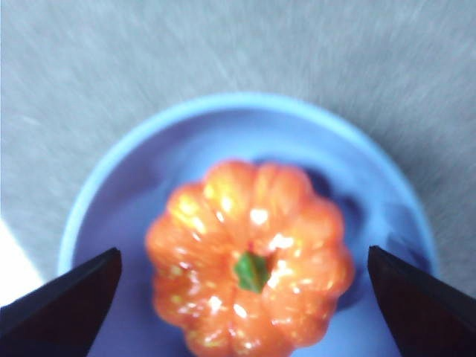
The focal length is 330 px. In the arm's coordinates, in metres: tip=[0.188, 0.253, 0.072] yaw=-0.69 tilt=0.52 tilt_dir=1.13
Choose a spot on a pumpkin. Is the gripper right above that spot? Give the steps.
Pumpkin: pixel (252, 256)
Going straight down, the gripper lands at: (246, 258)
Gap right in the picture: about 0.003 m
Gap up in the picture: about 0.001 m
Picture right, in the arm's axes = (cos(yaw), sin(yaw)) = (cos(-0.69), sin(-0.69)) = (0.771, -0.637)
Picture up, in the arm's axes = (-sin(yaw), cos(yaw)) = (0.637, 0.771)
Move = gap right * picture right + gap up * picture up = 0.003 * (0.771, -0.637) + 0.001 * (0.637, 0.771) = (0.003, -0.001) m
New position = tip + move = (0.188, 0.253) + (0.003, -0.001) = (0.191, 0.252) m
Distance to move = sqrt(0.003^2 + (-0.001)^2) = 0.003 m
Lined up (within 0.02 m)? 0.003 < 0.02, so yes
